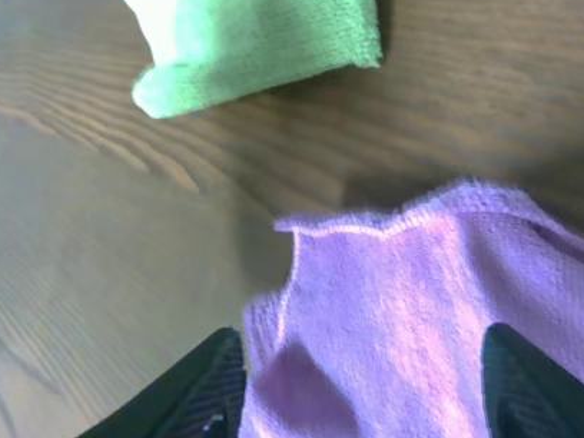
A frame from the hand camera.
Prompt: How far must I push the gripper forward so the fingertips line up with the purple cloth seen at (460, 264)? (in cm) No need to be exact. Just the number.
Response: 5

Prompt: In which direction and by how much should the end effector translate sideways to align with the purple cloth? (in cm) No need to be exact. Just the number. Use signs: + is right.
Response: 3

